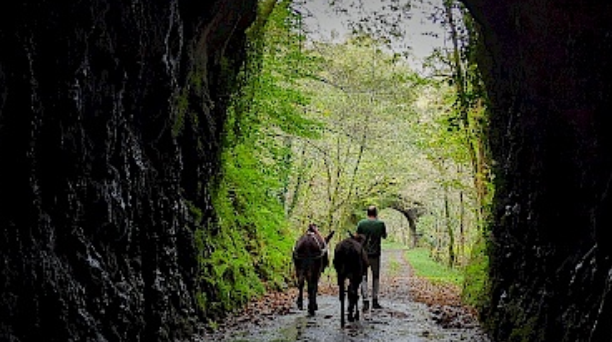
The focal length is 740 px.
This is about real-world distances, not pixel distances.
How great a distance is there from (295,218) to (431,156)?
6.46 m

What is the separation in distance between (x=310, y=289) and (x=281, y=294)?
17.1 ft

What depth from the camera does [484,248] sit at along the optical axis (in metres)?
15.0

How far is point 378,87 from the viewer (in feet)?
94.9

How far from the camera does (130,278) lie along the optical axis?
1039 centimetres

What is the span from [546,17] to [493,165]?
4749 millimetres

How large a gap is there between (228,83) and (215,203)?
285cm

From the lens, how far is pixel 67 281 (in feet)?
27.3

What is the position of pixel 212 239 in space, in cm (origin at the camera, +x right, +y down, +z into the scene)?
(-190, 140, 1514)

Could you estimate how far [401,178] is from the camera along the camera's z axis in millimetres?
32759

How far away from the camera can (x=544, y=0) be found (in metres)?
9.26

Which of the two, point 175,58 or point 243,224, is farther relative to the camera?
point 243,224

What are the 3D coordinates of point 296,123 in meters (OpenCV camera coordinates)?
(-0.24, -1.26, 19.77)

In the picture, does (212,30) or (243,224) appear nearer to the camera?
(212,30)

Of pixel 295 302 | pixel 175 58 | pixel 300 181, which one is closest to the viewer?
pixel 175 58

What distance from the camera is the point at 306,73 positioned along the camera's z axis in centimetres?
2130

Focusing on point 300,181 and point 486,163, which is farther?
point 300,181

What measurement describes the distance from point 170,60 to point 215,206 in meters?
4.34

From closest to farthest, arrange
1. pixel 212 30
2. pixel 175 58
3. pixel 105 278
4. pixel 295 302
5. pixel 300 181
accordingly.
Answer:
pixel 105 278, pixel 175 58, pixel 212 30, pixel 295 302, pixel 300 181

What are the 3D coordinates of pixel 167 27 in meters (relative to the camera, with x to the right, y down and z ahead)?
(-2.14, -2.22, 11.60)

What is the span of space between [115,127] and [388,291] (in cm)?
1371

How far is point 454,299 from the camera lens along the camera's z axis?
61.2 feet

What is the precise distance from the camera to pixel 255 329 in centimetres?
1277
